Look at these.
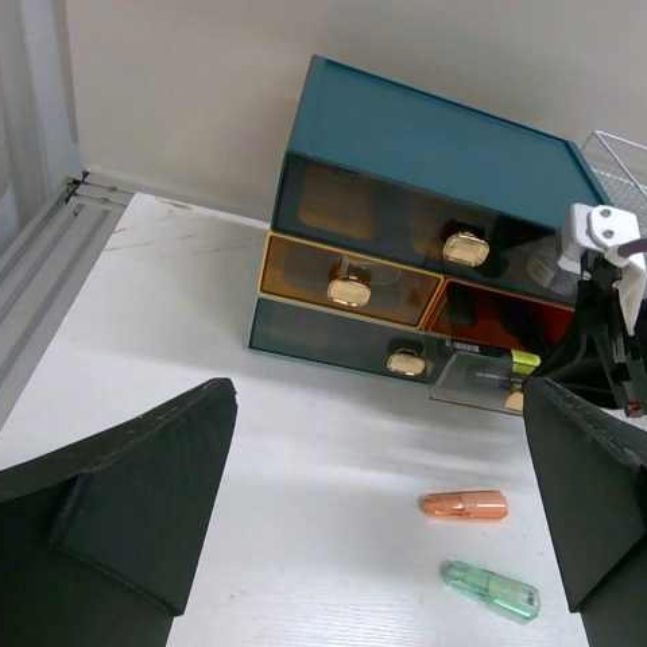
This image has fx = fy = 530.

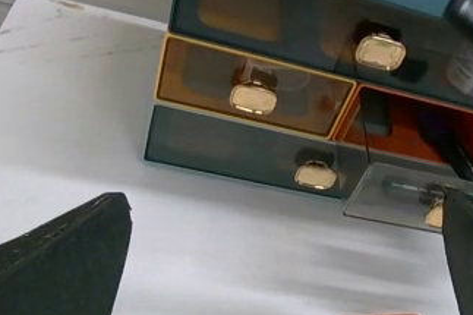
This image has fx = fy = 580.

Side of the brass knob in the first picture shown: right.
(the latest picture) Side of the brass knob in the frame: right.
